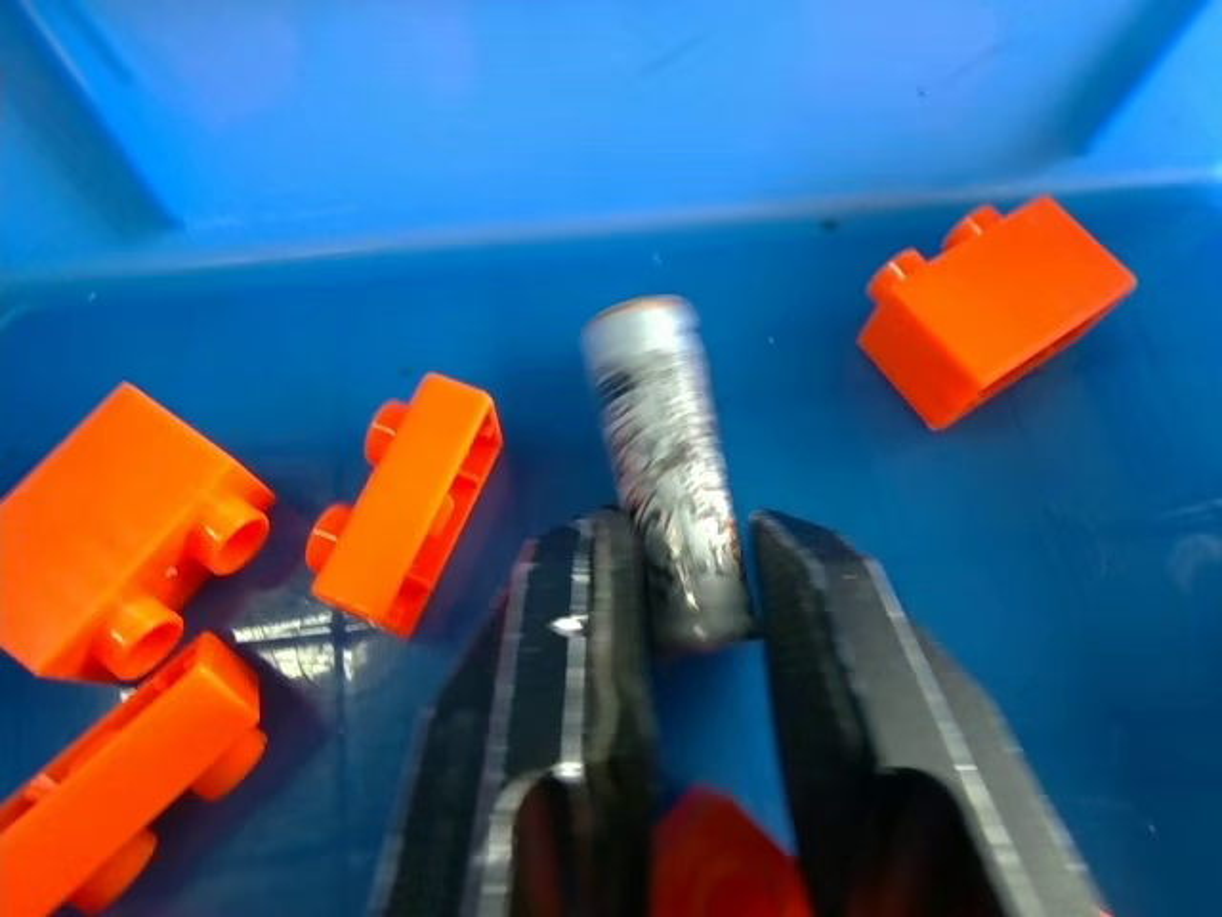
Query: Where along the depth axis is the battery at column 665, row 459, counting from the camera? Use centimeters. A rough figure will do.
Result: About 9cm.
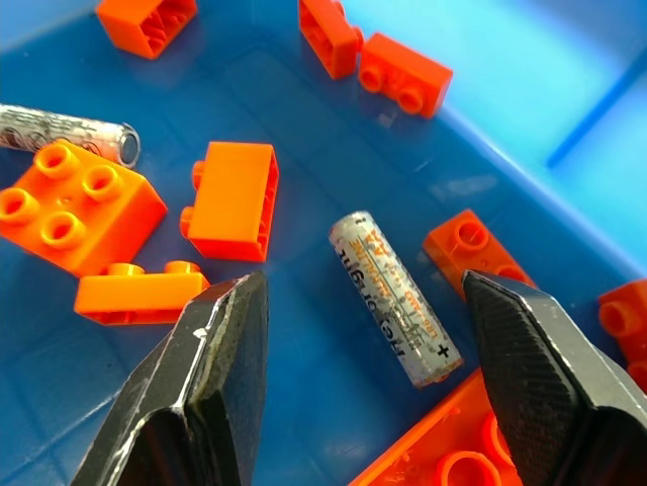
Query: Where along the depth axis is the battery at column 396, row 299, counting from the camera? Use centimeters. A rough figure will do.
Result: About 11cm.
